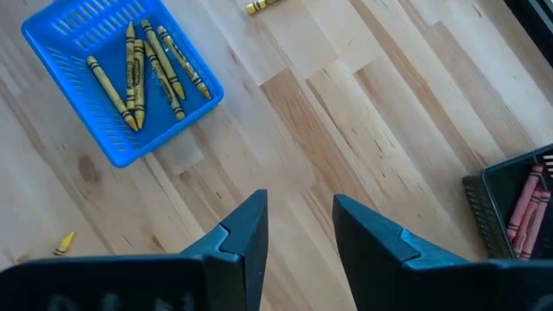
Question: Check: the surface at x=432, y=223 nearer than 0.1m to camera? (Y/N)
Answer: N

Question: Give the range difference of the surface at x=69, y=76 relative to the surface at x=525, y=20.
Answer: -0.049m

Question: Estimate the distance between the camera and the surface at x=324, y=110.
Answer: 0.299m

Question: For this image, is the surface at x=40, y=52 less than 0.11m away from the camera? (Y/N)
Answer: N

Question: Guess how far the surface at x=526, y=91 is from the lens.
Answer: 0.303m

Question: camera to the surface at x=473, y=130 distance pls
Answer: 0.301m

